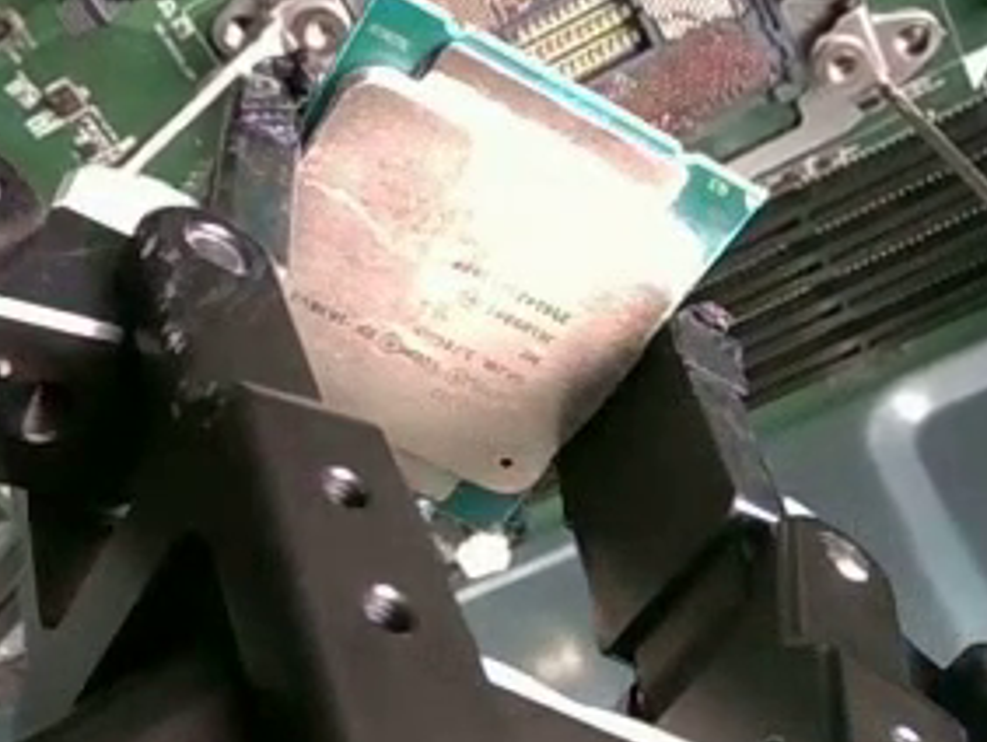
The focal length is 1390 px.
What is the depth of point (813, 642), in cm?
10.6
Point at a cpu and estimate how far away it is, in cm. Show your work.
Location: (509, 260)
Opposite edges: (295, 166), (631, 360)
Size in pixels = sqrt((631 - 295)**2 + (360 - 166)**2) = 388 px
Actual size ~ 4.1 cm
Depth = focal length * actual size / size in pixels = 1390 * 4.1 / 388 = 14.7 cm
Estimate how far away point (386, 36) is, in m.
0.145
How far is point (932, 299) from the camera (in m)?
0.252
